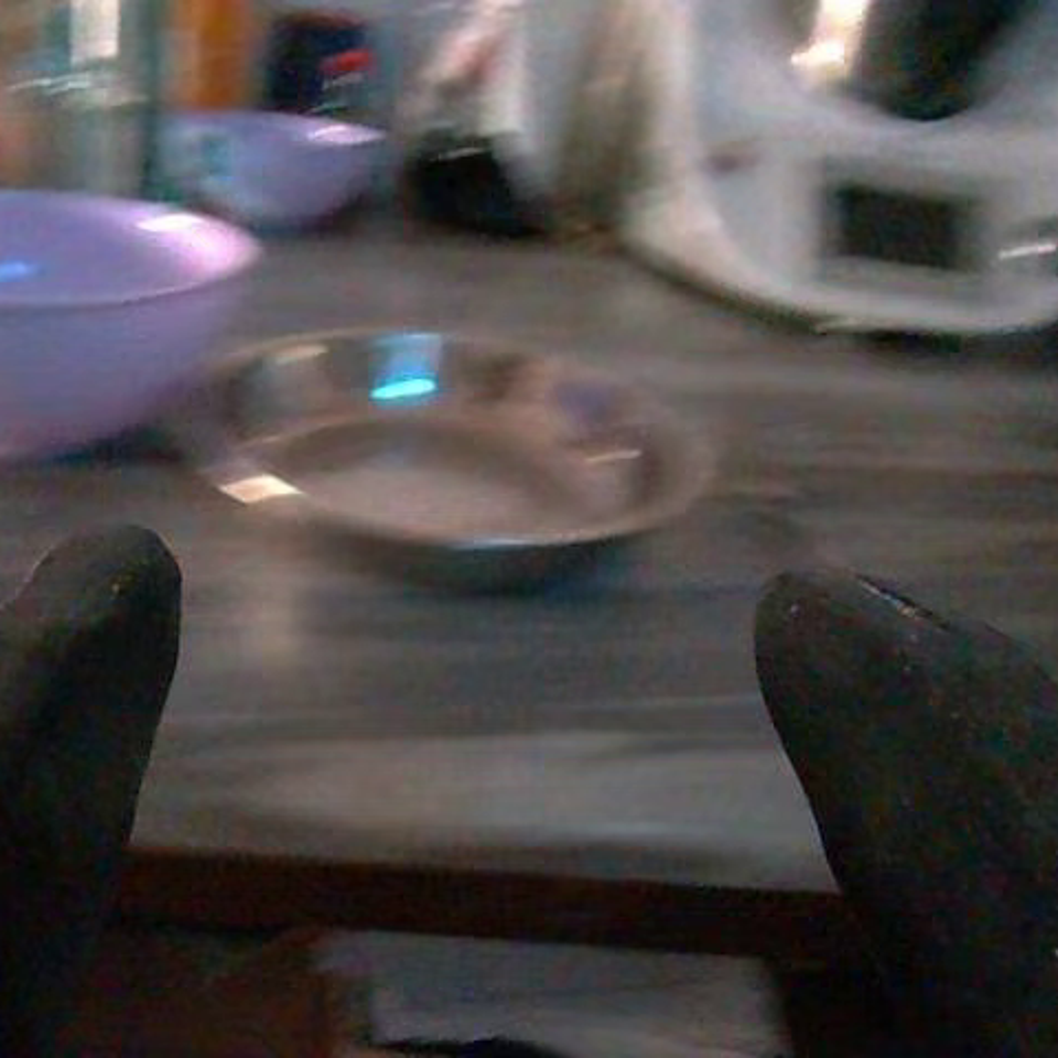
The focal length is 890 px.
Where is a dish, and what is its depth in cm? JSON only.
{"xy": [479, 463], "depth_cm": 30.3}
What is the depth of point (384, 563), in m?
0.232
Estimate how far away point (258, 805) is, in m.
0.181
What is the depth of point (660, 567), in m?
0.273
